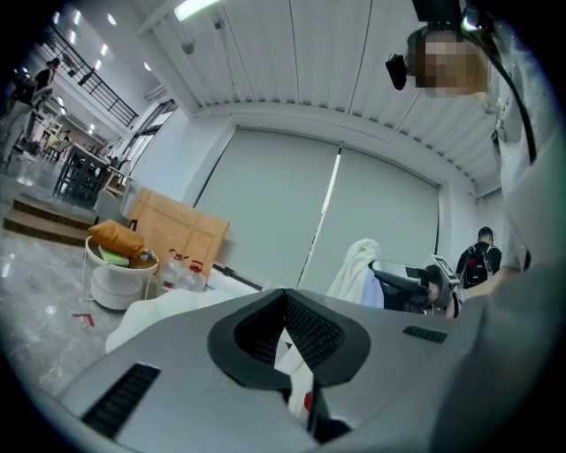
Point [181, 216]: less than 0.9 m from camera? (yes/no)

no

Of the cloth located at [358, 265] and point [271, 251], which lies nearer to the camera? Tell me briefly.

The cloth located at [358, 265].

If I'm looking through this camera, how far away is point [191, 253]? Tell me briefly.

1.36 m, roughly.

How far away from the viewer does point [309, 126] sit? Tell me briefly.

Around 1.77 m.

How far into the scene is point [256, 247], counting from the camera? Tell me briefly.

1.61 m, roughly.

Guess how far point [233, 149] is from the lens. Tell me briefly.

2.02 m from the camera.

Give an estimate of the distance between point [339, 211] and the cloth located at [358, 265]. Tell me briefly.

Best guess: 1.54 m.

